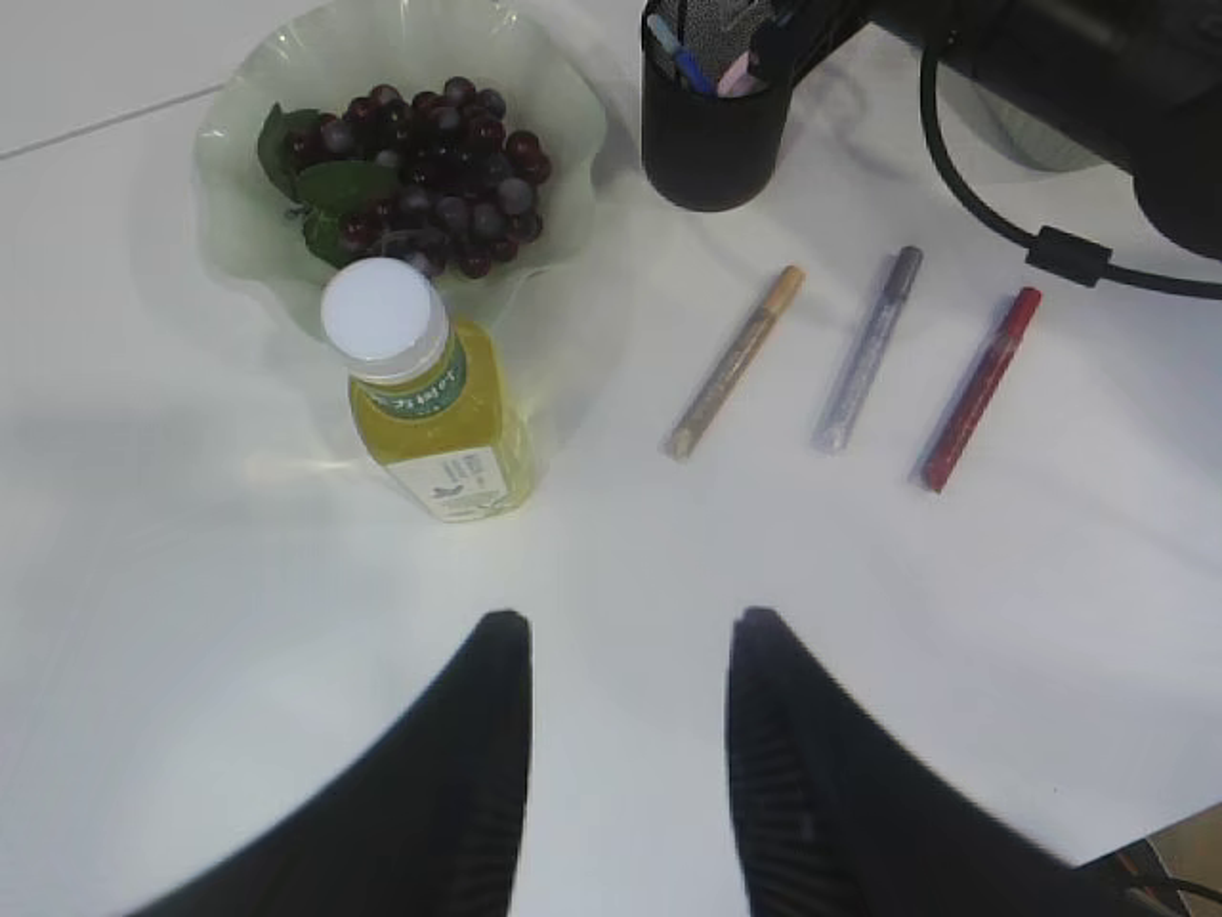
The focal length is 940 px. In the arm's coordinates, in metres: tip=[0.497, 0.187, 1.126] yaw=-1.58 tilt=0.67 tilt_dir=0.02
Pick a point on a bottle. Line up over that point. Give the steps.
Bottle: pixel (430, 402)
Where the gripper would land: (631, 710)
Offset right in the picture ≈ -0.075 m
Offset up in the picture ≈ 0.107 m
Picture right, in the arm's axes = (cos(yaw), sin(yaw)) = (cos(-1.58), sin(-1.58)) = (-0.009, -1.000)
Picture up, in the arm's axes = (-sin(yaw), cos(yaw)) = (1.000, -0.009)
Move = offset right × picture right + offset up × picture up = -0.075 × (-0.009, -1.000) + 0.107 × (1.000, -0.009) = (0.108, 0.074) m
New position = tip + move = (0.497, 0.187) + (0.108, 0.074) = (0.605, 0.261) m
Length of the move = √(0.108² + 0.074²) = 0.131 m
Lined up to begin with (within 0.02 m)? 0.131 ≥ 0.02, so no
